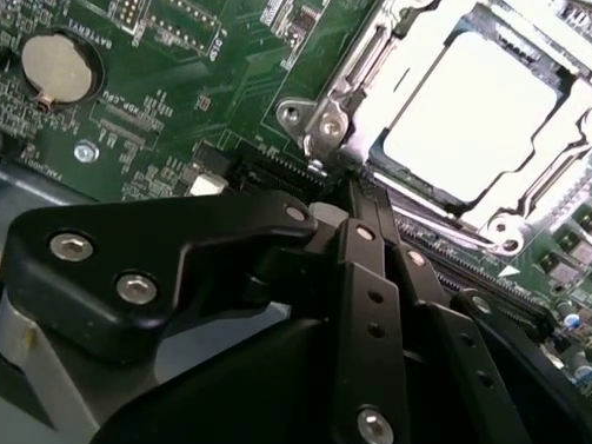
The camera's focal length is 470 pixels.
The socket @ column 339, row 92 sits 14.2 cm from the camera.
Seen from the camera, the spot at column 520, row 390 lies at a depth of 9.6 cm.
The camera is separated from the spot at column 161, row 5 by 13.9 cm.
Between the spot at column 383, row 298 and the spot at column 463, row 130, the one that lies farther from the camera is the spot at column 463, row 130.
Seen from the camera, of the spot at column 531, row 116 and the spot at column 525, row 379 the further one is the spot at column 531, row 116.
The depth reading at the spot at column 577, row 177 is 15.4 cm.
